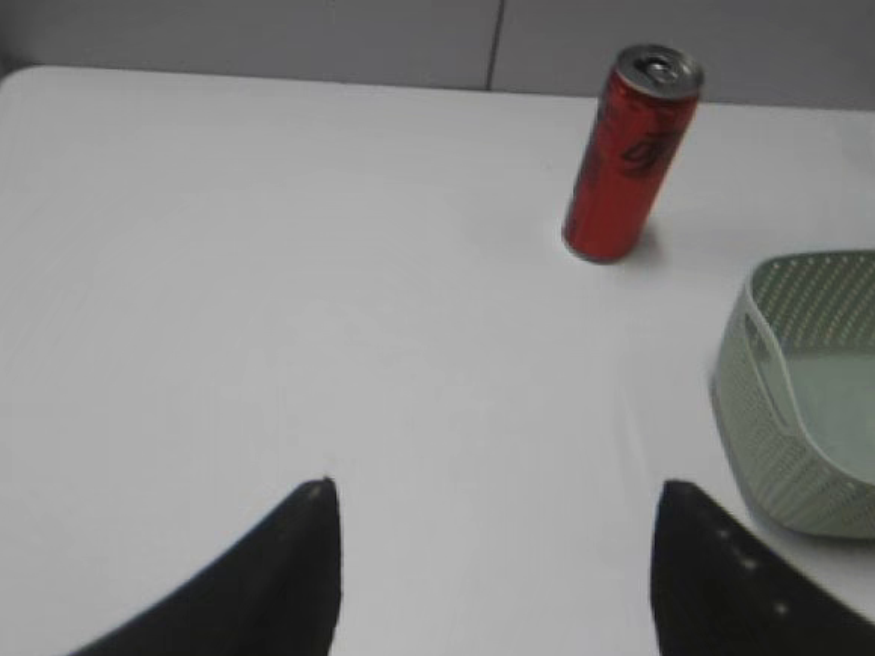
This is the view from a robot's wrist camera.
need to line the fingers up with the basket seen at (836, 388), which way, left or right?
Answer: It's right for the basket seen at (836, 388).
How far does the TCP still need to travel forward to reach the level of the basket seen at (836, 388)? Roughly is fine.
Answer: About 34 cm along the axis.
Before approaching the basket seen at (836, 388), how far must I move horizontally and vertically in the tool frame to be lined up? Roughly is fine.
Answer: You'd move 22 cm to the right and 12 cm down.
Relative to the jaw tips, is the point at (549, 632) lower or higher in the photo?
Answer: The point at (549, 632) is lower in the photo.
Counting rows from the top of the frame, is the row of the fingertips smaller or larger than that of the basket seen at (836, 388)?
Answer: The row number is larger for the fingertips.
